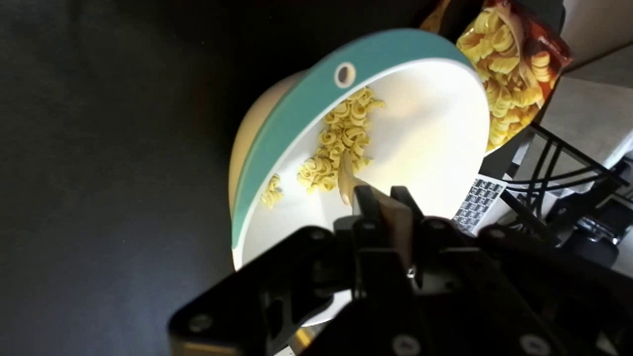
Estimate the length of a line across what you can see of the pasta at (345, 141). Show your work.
Physical span ≈ 13.3 cm
Edges: (322, 190), (371, 89)
Span in the image = √((371 − 322)² + (190 − 89)²) = 112 px
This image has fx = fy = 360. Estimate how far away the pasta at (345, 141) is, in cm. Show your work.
Depth = focal length × physical span / span in the image = 360 × 13.3 / 112 = 42.8 cm
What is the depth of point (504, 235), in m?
0.12
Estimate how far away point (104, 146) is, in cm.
31.0
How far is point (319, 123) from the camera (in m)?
0.40
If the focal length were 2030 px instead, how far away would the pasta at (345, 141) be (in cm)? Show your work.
Depth = focal length × physical span / span in the image = 2030 × 13.3 / 112 = 241.1 cm
